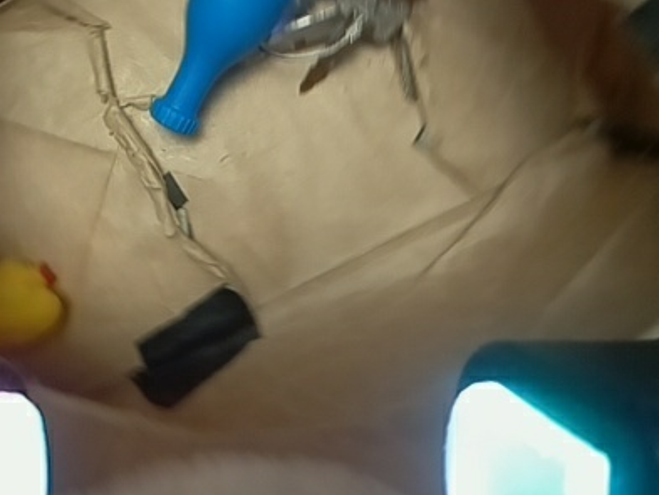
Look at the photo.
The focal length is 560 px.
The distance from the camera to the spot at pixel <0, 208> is 19.9 cm.
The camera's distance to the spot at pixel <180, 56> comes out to 20.4 cm.
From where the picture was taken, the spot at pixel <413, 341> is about 20.5 cm away.
